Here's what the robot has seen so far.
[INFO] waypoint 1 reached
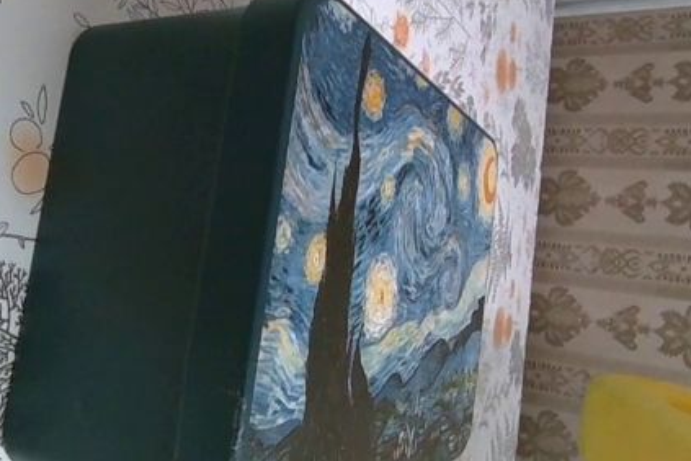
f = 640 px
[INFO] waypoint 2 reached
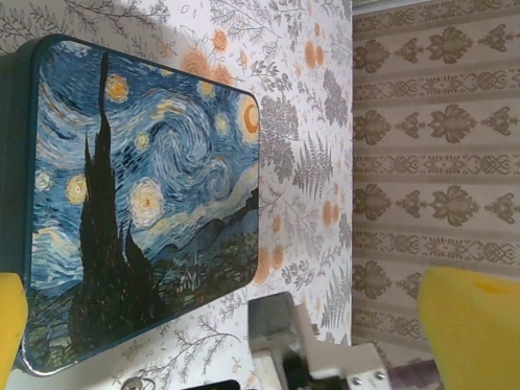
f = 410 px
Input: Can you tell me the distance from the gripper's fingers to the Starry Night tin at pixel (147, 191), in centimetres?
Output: 10.6 cm.
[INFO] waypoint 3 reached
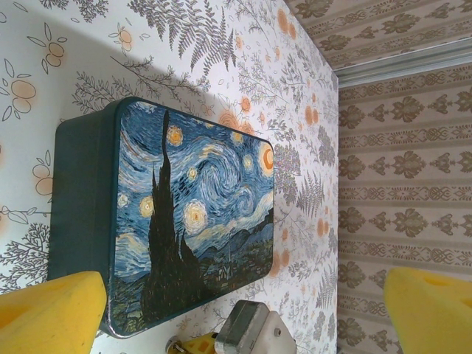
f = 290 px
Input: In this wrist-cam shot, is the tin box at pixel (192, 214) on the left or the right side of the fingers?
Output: Left.
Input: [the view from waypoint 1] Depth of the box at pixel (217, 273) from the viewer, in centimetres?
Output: 13.0 cm.
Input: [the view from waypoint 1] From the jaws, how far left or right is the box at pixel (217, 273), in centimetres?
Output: Left by 1.0 cm.
